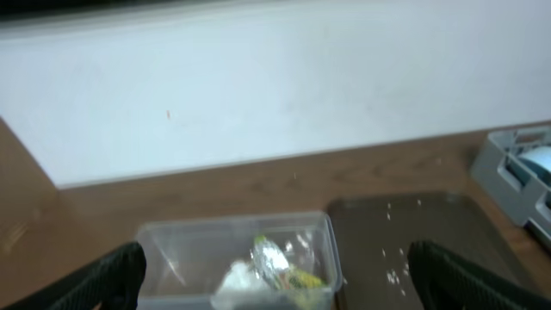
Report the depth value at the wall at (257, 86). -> 24.3 inches
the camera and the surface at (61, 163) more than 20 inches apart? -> Yes
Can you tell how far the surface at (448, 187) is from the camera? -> 23.7 inches
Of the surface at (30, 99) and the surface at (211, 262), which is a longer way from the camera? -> The surface at (30, 99)
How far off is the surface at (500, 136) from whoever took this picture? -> 22.5 inches
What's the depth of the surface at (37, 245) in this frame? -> 22.6 inches
